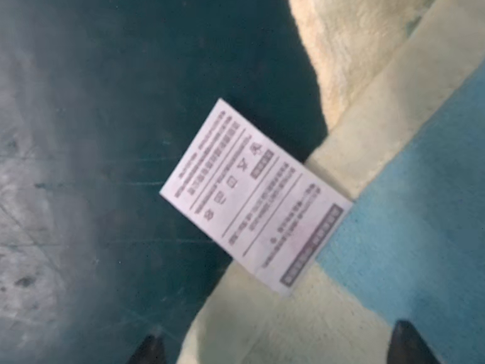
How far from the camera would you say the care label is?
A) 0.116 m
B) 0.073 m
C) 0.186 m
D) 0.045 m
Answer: A) 0.116 m
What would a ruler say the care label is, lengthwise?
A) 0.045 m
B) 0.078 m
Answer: A) 0.045 m
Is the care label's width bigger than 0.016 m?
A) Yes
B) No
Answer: A) Yes
